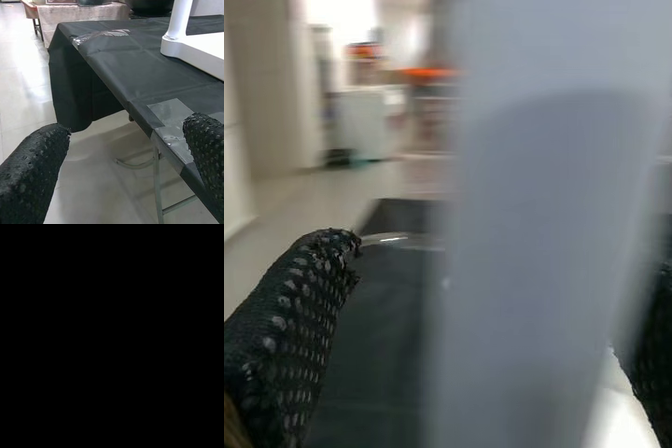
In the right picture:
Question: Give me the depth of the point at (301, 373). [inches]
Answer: The camera is 2.5 in from the point at (301, 373).

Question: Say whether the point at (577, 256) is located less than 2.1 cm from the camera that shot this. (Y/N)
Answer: N

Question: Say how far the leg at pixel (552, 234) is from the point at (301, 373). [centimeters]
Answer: They're about 4.7 cm apart.

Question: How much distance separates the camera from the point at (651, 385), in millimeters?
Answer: It's 76 mm away.

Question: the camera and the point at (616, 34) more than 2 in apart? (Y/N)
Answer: N

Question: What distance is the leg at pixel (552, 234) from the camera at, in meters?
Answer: The camera is 0.047 m from the leg at pixel (552, 234).

